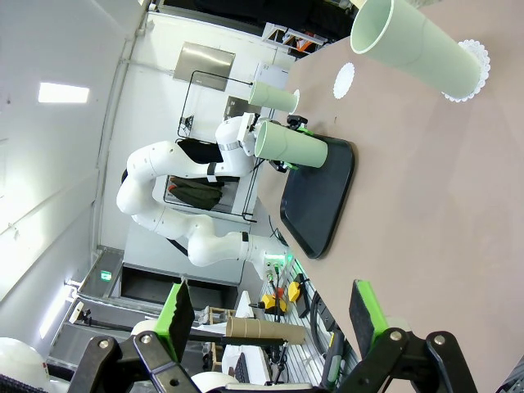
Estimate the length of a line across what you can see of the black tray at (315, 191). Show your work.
Real span ≈ 26.5 cm
Edge pixels: (299, 244), (332, 137)
Span in the image = sqrt((332 - 299)^2 + (244 - 137)^2) = 112 px
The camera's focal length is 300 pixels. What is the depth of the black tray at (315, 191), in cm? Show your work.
Depth = focal length * real span / span in the image = 300 * 26.5 / 112 = 71.0 cm
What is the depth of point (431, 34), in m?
0.245
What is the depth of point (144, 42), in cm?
376.0
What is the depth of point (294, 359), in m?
0.919
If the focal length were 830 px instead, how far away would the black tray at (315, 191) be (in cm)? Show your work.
Depth = focal length * real span / span in the image = 830 * 26.5 / 112 = 196.4 cm
